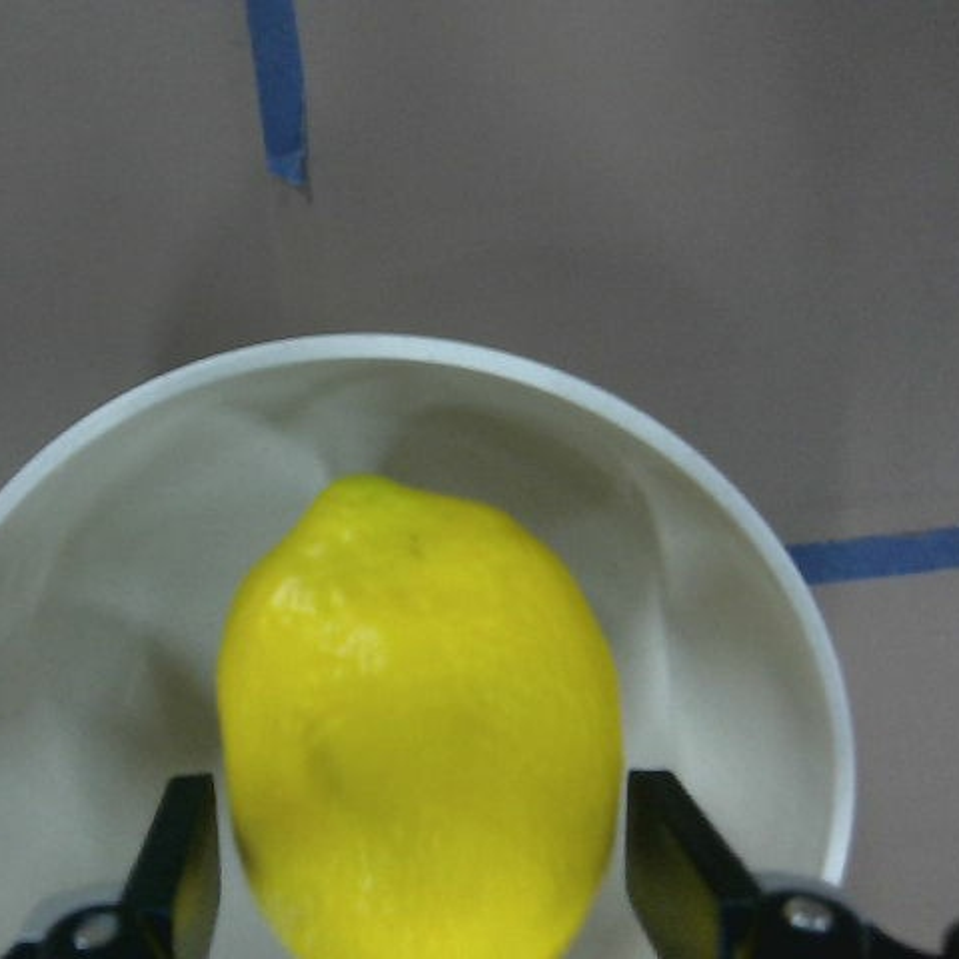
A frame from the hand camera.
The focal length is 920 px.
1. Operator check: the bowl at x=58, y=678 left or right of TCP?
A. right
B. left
B. left
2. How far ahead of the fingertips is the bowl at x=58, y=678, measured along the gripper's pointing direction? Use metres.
0.023 metres
